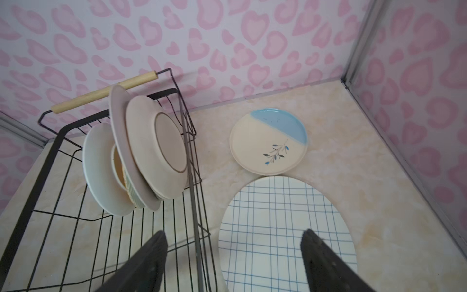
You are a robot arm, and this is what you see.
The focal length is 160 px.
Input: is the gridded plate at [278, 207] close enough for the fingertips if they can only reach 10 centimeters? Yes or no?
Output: no
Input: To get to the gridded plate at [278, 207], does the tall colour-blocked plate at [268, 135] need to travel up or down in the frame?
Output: down
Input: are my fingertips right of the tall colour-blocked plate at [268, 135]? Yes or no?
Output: no
